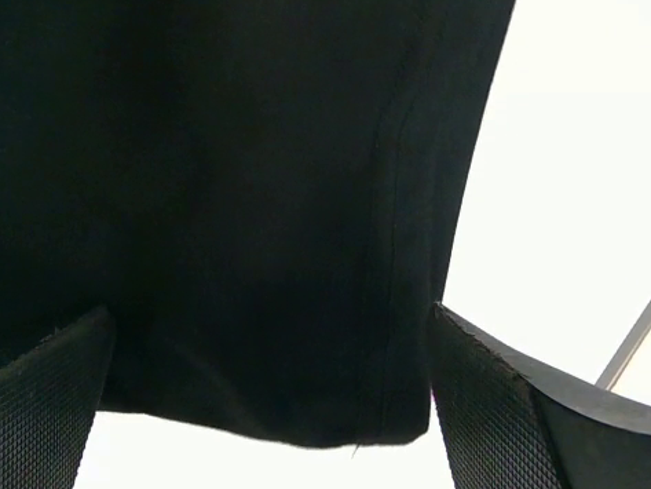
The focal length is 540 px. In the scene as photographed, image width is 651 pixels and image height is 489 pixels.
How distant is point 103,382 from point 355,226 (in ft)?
0.271

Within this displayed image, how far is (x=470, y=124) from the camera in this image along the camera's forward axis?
0.182 m

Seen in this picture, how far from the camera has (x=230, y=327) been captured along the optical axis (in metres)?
0.156

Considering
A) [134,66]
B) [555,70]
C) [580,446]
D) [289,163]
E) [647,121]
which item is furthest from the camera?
[647,121]

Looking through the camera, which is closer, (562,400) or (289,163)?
(562,400)

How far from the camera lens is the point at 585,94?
0.227 m

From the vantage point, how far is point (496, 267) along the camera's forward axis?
232 mm

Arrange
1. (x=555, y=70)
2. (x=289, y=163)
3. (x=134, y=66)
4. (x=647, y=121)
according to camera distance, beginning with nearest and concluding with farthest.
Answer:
(x=134, y=66) → (x=289, y=163) → (x=555, y=70) → (x=647, y=121)

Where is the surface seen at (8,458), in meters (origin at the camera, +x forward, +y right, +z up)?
(0.088, -0.054, -0.037)

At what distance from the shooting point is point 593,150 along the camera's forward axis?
24.2cm

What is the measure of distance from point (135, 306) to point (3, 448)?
0.060 metres

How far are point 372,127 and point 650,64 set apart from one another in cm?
15.9

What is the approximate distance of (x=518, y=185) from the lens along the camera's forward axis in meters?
0.223

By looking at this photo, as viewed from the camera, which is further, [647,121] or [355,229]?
[647,121]

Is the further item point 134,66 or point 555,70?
point 555,70

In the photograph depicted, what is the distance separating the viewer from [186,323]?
150 mm

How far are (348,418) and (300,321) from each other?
0.039m

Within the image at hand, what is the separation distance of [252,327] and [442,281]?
0.072 meters

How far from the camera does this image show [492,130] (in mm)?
205

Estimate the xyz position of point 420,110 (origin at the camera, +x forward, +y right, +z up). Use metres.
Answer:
(0.165, 0.028, 0.040)

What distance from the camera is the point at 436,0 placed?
160 mm

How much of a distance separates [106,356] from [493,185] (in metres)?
0.154

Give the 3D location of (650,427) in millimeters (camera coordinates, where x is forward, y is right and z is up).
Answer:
(70, 41, -23)
